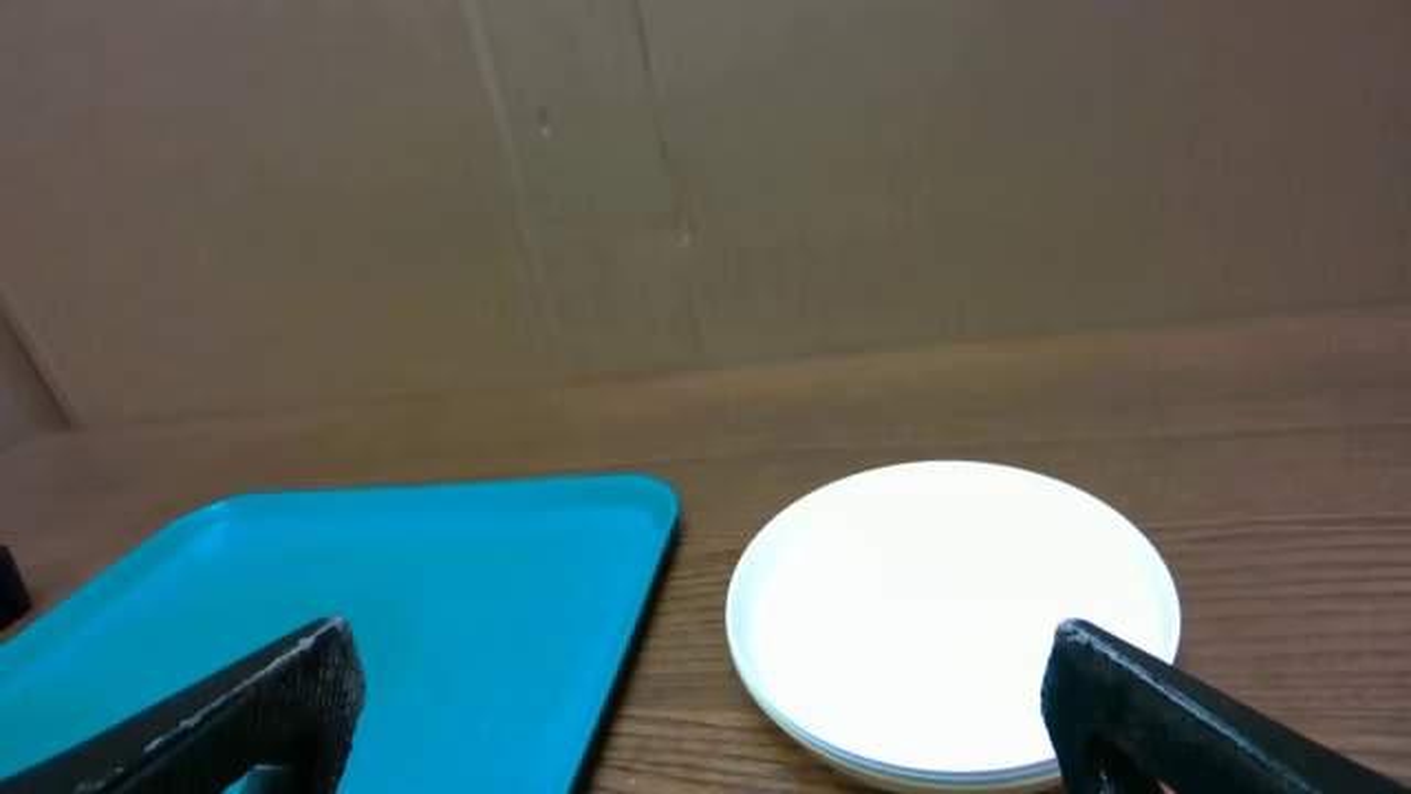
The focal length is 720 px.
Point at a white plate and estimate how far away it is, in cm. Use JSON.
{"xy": [909, 585], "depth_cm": 34.4}
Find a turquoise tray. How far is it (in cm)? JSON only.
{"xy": [488, 576], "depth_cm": 42.8}
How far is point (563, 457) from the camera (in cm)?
55.4
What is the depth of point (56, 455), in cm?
80.7
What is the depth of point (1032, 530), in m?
0.342
